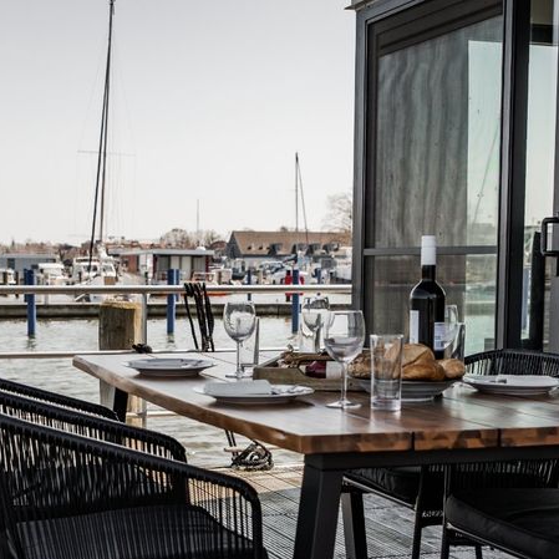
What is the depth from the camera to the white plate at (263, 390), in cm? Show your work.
Edge pixels: (200, 390), (314, 391)
True size across the view ≈ 24.8 cm
Size in the image = √((314 − 200)² + (391 − 390)²) = 114 px
Focal length ≈ 1100 px
Depth = focal length × true size / size in the image = 1100 × 24.8 / 114 = 239.3 cm
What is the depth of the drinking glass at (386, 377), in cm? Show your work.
Edge pixels: (387, 334), (385, 411)
True size across the view ≈ 16.0 cm
Size in the image = √((387 − 385)² + (411 − 334)²) = 77 px
Depth = focal length × true size / size in the image = 1100 × 16.0 / 77 = 228.6 cm
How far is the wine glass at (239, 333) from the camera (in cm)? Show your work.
Edge pixels: (239, 300), (239, 379)
True size across the view ≈ 20.3 cm
Size in the image = 379 − 300 = 79 px
Depth = focal length × true size / size in the image = 1100 × 20.3 / 79 = 282.7 cm
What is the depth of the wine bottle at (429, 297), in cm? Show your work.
Edge pixels: (427, 235), (427, 347)
True size across the view ≈ 27.3 cm
Size in the image = 347 − 235 = 112 px
Depth = focal length × true size / size in the image = 1100 × 27.3 / 112 = 268.1 cm
